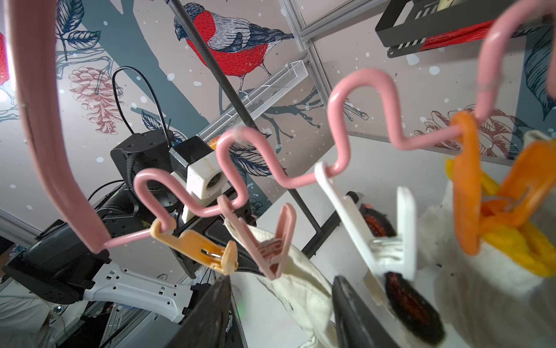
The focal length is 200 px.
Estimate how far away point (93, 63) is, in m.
0.526
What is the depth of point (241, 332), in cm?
50.7
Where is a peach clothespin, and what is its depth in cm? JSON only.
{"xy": [219, 257], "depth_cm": 19.9}
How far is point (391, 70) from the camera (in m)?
0.584
